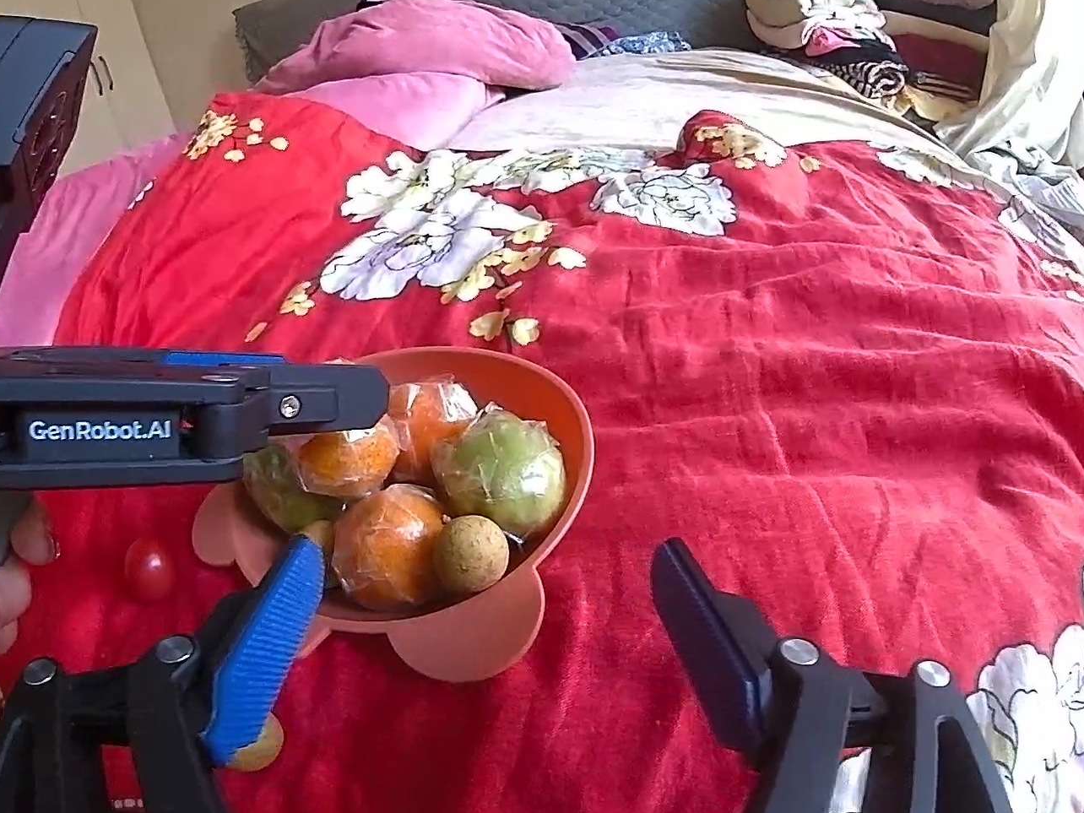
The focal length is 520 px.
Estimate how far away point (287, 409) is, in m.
0.124
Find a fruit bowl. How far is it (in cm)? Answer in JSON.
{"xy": [470, 638], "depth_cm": 13.4}
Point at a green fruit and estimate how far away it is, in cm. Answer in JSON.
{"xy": [502, 470], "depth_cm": 15.6}
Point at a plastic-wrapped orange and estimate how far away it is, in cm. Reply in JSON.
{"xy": [338, 463], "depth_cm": 16.3}
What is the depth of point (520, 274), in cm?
28.1
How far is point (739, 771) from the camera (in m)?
0.093
